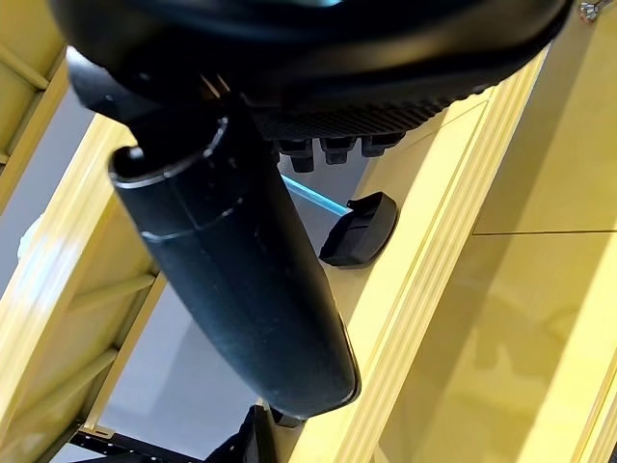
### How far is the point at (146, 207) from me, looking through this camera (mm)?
56

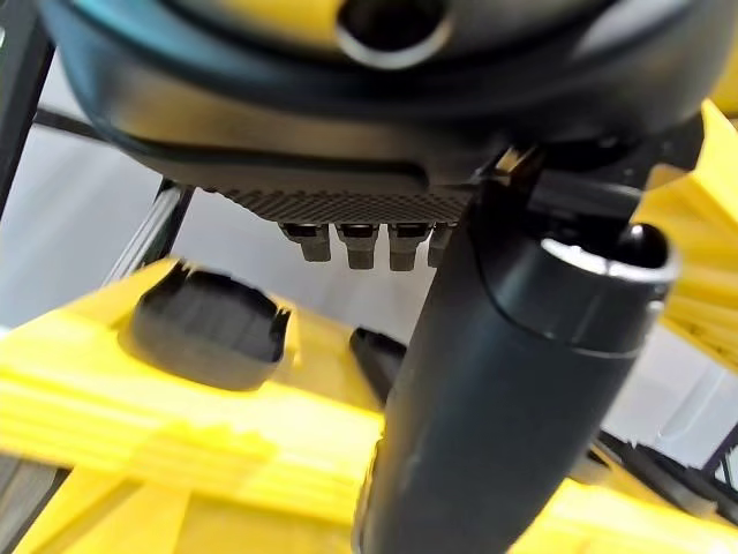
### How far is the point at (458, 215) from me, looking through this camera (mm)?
85

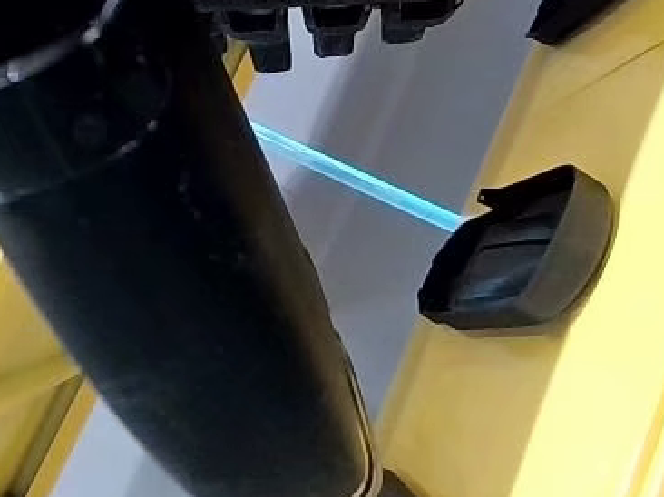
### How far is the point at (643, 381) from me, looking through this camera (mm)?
330

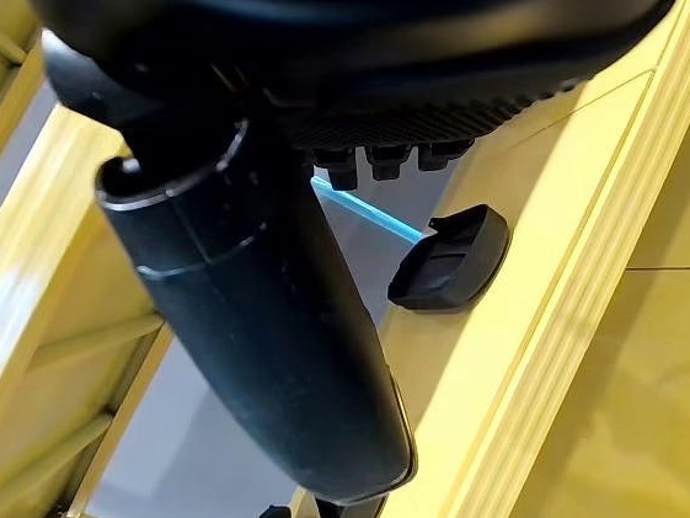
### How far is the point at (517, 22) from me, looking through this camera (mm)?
47

